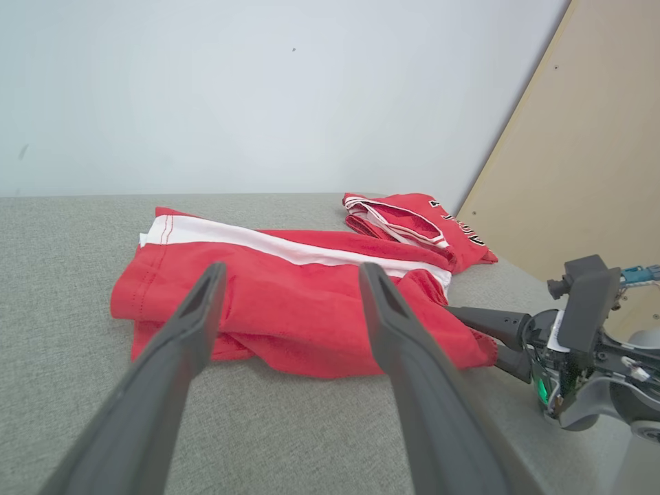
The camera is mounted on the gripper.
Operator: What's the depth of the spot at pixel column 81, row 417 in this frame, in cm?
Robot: 14.5cm
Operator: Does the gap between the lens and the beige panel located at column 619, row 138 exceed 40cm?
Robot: yes
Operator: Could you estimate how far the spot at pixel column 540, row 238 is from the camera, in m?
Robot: 1.068m
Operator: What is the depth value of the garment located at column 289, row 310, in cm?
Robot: 20.3cm
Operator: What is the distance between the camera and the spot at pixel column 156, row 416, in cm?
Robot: 5.6cm
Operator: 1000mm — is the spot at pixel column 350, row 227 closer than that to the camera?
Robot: yes
